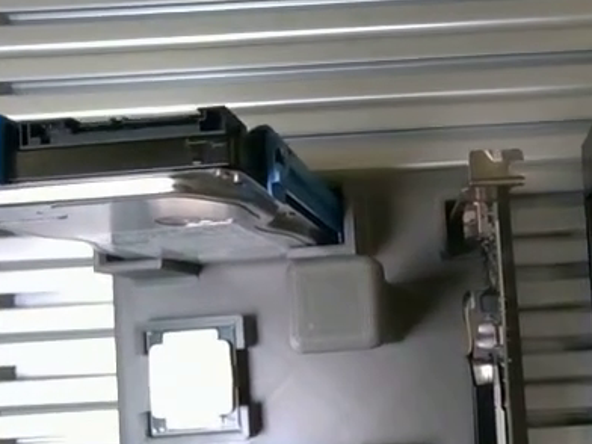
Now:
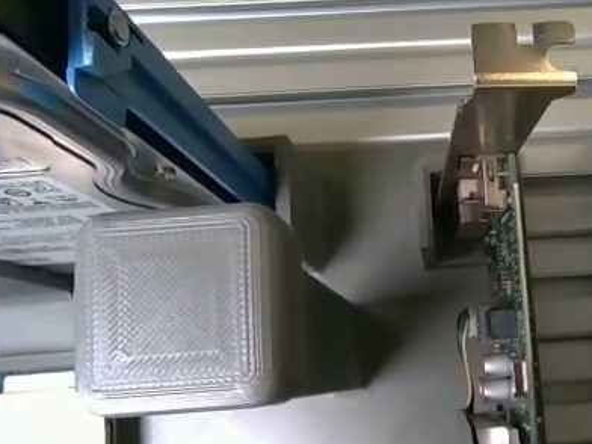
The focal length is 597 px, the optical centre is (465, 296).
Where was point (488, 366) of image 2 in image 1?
[480, 328]
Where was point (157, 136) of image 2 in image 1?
[295, 201]
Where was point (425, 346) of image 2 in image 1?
[441, 313]
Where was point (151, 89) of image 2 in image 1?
[294, 179]
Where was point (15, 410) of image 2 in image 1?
[172, 355]
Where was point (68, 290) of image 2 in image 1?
[196, 275]
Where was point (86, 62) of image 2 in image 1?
[276, 179]
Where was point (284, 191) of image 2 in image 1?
[349, 212]
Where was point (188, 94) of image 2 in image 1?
[306, 172]
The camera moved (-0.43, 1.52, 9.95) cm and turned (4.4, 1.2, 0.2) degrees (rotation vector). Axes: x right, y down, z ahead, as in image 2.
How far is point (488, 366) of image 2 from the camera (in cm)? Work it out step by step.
In image 1: (480, 328)
Lens distortion: small
Without the rotation = (480, 328) rotated by (-4.4, -1.2, -0.2) degrees = (468, 374)
Disparity in x = 468 - 488 = -20 px
Pixels from centre = 468 - 465 = 3 px
Depth = (focal length * move right - pixels from centre * move ahead) / disparity = (597 * (-0.43) - 3 * 9.95) / (-20) = (-256.71 - 29.85) / (-20) = -286.56 / (-20) = 14.3 cm
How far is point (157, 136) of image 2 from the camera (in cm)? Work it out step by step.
In image 1: (295, 201)
Lens distortion: small
Without the rotation = (295, 201) rotated by (-4.4, -1.2, -0.2) degrees = (283, 248)
Disparity in x = 283 - 157 = 126 px
Pixels from centre = 283 - 465 = -182 px
Depth = (focal length * move right - pixels from centre * move ahead) / disparity = (597 * (-0.43) - (-182) * 9.95) / 126 = (-256.71 - (-1810.9)) / 126 = 1554.19 / 126 = 12.3 cm
